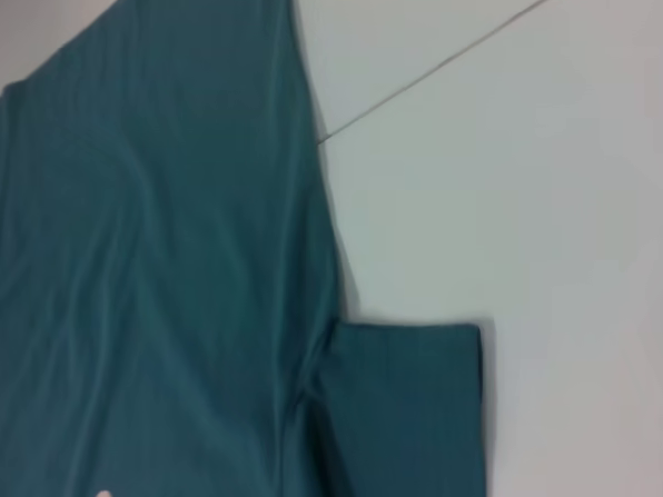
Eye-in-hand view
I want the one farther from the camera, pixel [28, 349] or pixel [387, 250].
Pixel [28, 349] is the farther one.
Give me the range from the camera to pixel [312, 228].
Somewhere near 38.8 cm.
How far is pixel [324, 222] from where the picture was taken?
I'd estimate 38.5 cm.
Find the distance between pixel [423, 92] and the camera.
The camera is 38.0 cm from pixel [423, 92].
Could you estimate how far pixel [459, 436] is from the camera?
It's roughly 28.9 cm from the lens.
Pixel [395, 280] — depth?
Depth: 34.2 cm.
